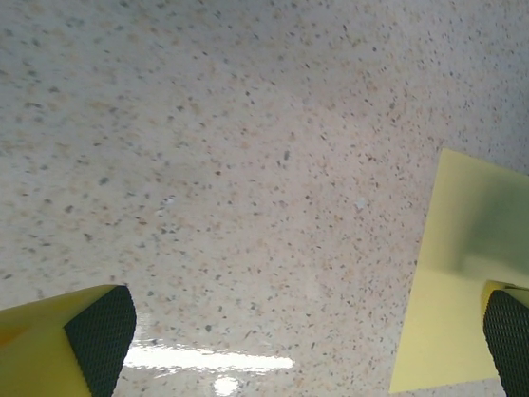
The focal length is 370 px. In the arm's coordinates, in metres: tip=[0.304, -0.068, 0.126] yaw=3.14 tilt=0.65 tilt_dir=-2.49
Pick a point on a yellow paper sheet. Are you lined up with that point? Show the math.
Yellow paper sheet: at (492, 220)
Spot straight below the gripper: (195, 216)
Offset right in the image ≈ 0.251 m
Offset up in the image ≈ -0.032 m
Image right, in the arm's axes = (cos(yaw), sin(yaw)) = (cos(3.14), sin(3.14)) = (-1.000, 0.002)
Image up, in the arm's axes = (-sin(yaw), cos(yaw)) = (-0.002, -1.000)
Move = offset right * image right + offset up * image up = 0.251 * (-1.000, 0.002) + (-0.032) * (-0.002, -1.000) = (-0.251, 0.033) m
New position = tip + move = (0.304, -0.068) + (-0.251, 0.033) = (0.053, -0.035) m
Distance to move = sqrt((-0.251)^2 + 0.033^2) = 0.253 m
Lined up (within 0.02 m)? 0.253 >= 0.02, so no
